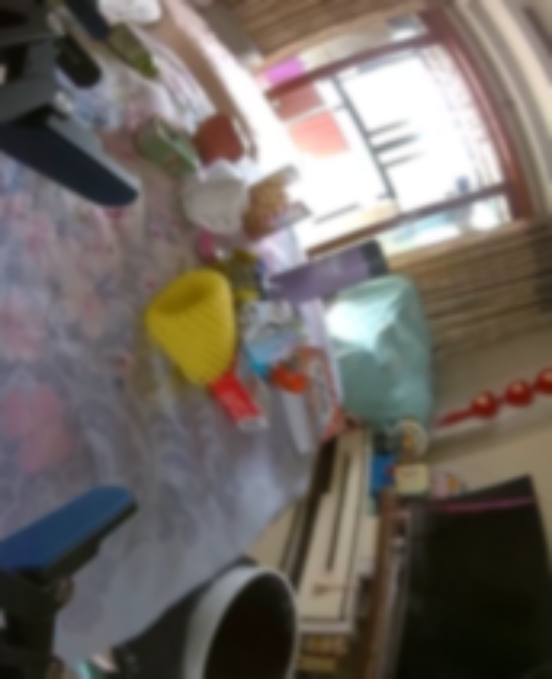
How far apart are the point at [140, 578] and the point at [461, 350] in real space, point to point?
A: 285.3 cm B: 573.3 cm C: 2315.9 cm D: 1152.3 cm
A
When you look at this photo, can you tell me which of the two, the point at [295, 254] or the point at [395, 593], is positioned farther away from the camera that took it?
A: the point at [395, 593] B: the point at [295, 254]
A
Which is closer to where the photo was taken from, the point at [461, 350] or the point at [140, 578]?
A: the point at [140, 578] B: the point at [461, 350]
A
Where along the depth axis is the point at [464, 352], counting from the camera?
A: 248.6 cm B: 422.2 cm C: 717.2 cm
A
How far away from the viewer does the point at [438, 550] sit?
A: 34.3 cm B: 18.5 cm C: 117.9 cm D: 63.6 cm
C
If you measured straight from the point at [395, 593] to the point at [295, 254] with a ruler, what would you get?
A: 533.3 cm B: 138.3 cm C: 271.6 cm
B
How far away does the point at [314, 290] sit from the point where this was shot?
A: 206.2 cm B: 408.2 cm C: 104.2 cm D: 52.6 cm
D
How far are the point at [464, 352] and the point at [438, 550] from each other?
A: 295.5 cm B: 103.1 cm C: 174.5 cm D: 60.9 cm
C
